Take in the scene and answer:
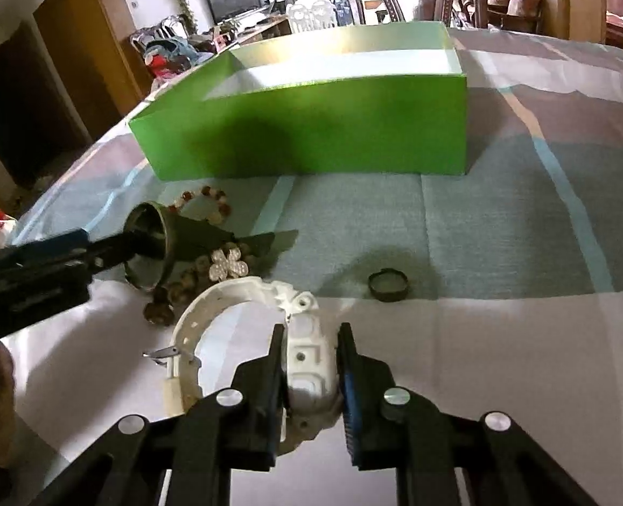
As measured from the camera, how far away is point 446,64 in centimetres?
30.2

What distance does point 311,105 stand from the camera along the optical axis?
0.198m

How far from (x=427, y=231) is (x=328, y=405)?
12.8 centimetres

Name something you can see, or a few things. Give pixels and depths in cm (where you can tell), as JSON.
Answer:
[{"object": "white watch", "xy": [232, 309]}, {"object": "flower charm", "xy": [227, 266], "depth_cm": 17.6}, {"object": "dark ring", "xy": [389, 283]}]

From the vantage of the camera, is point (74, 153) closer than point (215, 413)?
No

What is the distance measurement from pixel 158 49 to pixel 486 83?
3168 mm

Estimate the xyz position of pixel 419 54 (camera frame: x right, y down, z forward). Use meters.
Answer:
(0.121, -0.223, 0.309)

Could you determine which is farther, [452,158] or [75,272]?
[452,158]

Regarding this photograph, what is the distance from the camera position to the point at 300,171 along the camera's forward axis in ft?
0.808

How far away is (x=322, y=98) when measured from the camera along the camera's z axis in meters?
0.192

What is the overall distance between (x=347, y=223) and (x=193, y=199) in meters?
0.137

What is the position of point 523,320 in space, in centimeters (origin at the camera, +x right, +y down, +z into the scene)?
(10.0, 3.2, 13.2)

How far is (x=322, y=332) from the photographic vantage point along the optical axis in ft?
0.329

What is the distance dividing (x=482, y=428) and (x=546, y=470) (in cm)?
2.0

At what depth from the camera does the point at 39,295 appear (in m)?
0.109

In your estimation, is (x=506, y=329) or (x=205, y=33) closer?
(x=506, y=329)

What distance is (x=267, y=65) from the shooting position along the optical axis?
0.374 meters

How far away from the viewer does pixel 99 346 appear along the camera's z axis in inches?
6.98
